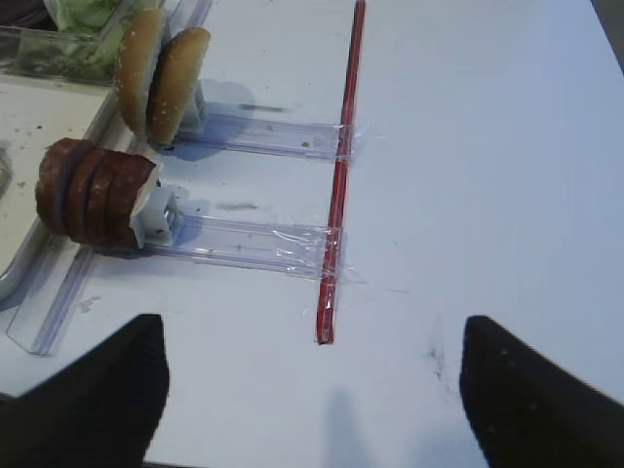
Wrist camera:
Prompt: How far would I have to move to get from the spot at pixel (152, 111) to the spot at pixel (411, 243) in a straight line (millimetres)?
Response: ~180 millimetres

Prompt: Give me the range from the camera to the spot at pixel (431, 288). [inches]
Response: ~11.0 inches

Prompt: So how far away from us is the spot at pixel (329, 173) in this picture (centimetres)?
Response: ~32.8 centimetres

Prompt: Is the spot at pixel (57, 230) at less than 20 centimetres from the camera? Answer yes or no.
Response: no

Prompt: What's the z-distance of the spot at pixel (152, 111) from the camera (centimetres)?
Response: ~29.5 centimetres

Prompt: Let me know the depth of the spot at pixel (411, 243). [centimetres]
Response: ~29.6 centimetres

